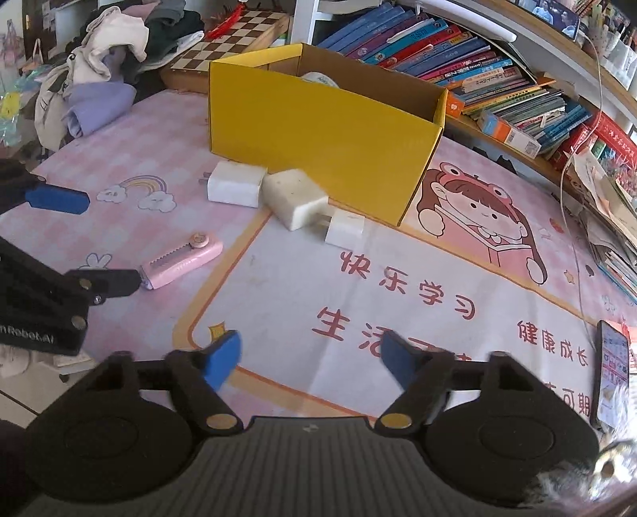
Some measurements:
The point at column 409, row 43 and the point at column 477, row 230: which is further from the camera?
the point at column 409, row 43

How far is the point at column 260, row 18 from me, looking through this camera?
about 47.4 cm

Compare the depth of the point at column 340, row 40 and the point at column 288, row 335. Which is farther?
the point at column 340, row 40

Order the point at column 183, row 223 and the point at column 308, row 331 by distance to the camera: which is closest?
the point at column 308, row 331

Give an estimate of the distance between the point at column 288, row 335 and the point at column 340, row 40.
about 63.3 cm

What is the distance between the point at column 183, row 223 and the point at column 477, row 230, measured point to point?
about 33.3 cm

